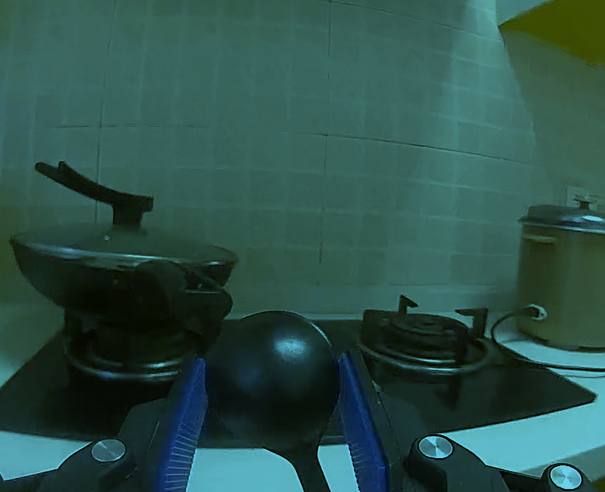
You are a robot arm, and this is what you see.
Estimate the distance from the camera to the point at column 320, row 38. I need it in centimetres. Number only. 85.0
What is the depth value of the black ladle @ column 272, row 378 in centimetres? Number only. 11.1
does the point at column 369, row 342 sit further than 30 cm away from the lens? Yep.
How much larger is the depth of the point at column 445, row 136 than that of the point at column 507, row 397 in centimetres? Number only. 44.1
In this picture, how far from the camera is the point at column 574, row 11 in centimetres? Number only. 74.3
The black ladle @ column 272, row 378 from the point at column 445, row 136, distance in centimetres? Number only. 92.2
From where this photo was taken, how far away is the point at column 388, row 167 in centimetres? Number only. 90.8
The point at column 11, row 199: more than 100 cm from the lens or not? Nope.
